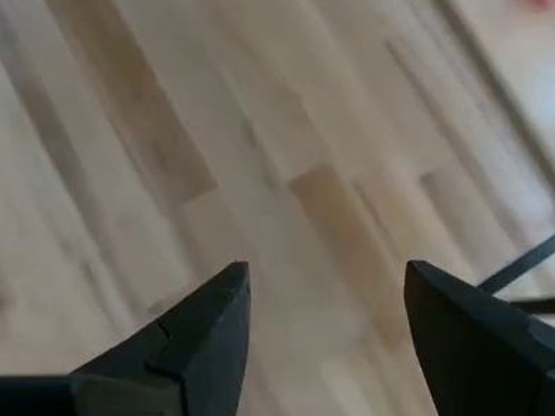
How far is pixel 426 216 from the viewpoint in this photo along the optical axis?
1.135 ft

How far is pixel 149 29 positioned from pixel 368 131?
0.180m

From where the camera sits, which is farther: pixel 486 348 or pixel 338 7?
pixel 338 7

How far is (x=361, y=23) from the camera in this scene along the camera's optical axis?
376 millimetres

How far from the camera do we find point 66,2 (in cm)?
32.8

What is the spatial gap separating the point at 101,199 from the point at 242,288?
23.7cm

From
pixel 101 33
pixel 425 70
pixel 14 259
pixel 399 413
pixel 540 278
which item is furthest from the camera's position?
pixel 425 70

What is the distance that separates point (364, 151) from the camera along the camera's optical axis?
348mm

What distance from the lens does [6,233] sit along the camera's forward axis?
284mm

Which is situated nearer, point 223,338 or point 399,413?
point 223,338

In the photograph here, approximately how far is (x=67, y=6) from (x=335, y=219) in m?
0.245

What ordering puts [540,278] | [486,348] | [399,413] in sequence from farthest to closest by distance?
[540,278]
[399,413]
[486,348]

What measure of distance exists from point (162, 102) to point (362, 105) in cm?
15.2

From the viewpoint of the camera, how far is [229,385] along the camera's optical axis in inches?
3.29

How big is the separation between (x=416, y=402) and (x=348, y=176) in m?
0.164

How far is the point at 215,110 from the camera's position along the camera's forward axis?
0.331m

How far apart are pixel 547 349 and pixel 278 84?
308 millimetres

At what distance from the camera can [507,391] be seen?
6.4cm

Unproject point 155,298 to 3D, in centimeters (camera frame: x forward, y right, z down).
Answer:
(29.3, -7.7, 5.7)

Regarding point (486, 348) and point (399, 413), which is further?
point (399, 413)

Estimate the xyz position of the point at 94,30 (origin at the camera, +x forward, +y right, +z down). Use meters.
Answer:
(0.327, -0.131, -0.127)

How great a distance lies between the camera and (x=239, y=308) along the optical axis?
8.8 centimetres

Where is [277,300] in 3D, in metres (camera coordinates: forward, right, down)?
(0.308, 0.000, 0.062)
